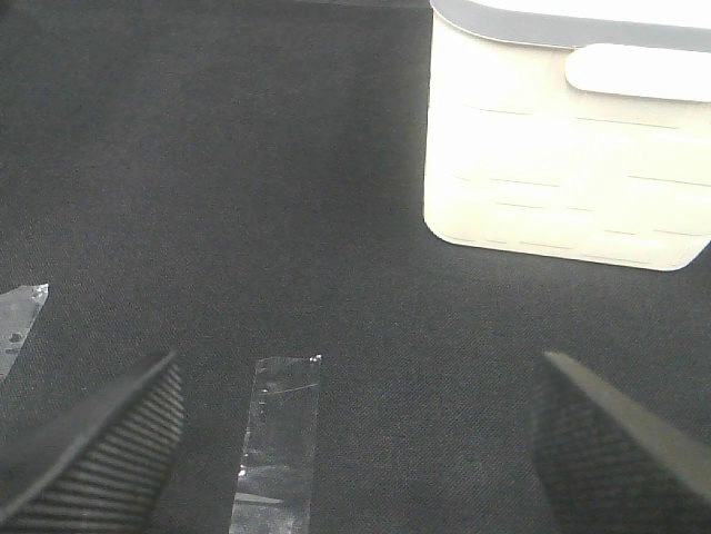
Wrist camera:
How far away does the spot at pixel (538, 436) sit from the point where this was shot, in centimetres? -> 11.5 centimetres
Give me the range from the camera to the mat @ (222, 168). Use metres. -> 0.497 metres
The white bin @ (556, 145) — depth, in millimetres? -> 342 millimetres
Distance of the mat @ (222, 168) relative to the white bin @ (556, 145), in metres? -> 0.287 metres
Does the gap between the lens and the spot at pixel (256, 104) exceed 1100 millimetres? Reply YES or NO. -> NO
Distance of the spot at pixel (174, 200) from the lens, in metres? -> 0.472 metres
